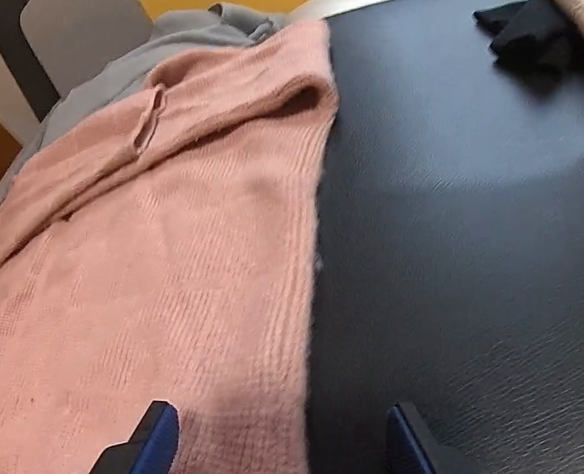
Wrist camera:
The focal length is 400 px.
Q1. Taking the small black cloth seen at (529, 28) as the closer one, how much farther is the grey garment seen at (190, 34)?
A1. 0.545 meters.

Q2. Camera-to-table seen at (510, 250) range?
A2. 0.154 meters.

Q3. depth of the spot at pixel (301, 287)
A3. 0.181 meters.

Q4. Which is nearer to us in this shot, the spot at pixel (373, 340) or the spot at pixel (141, 349)?
A4. The spot at pixel (373, 340).

